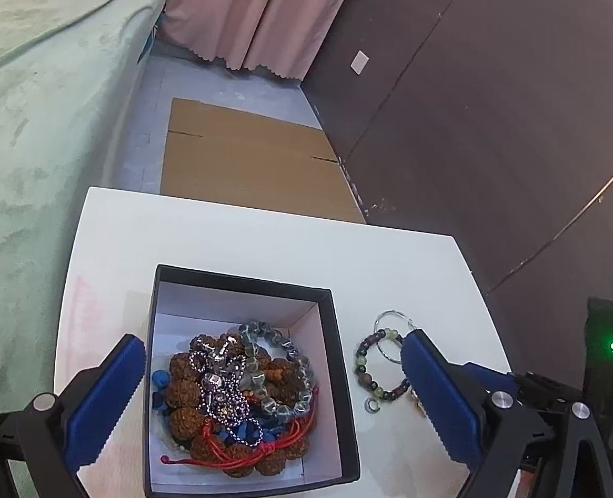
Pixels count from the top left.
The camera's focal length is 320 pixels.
**Question:** If I'm looking through this camera, how far away is the spot at pixel (x=497, y=31), in metres?
**Answer:** Approximately 0.629 m.

**Question:** If I'm looking through this camera, how far away is the spot at pixel (x=86, y=402), in metres?
**Answer:** Approximately 0.061 m.

**Question:** If I'm looking through this camera, how far away is the spot at pixel (x=365, y=241), in metres?
**Answer:** Approximately 0.341 m.

**Question:** If I'm looking through this camera, how far away is the spot at pixel (x=142, y=270), in metres?
**Answer:** Approximately 0.208 m.

**Question:** If I'm looking through this camera, how far away is the spot at pixel (x=515, y=224), in metres?
**Answer:** Approximately 0.648 m.

**Question:** If I'm looking through this camera, how far away is the spot at pixel (x=472, y=222), in metres?
**Answer:** Approximately 0.762 m.

**Question:** Estimate the distance between the camera and the spot at pixel (x=377, y=127). In metres, please.
**Answer:** Maybe 1.105 m.

